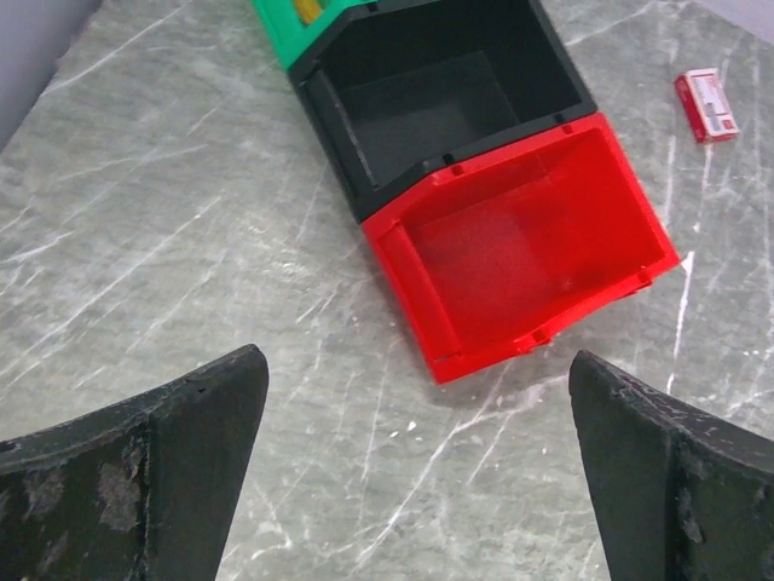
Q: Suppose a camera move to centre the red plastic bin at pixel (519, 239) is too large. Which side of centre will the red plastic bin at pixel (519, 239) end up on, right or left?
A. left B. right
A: A
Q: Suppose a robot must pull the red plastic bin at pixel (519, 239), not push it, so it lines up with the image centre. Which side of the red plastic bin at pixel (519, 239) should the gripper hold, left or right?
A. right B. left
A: B
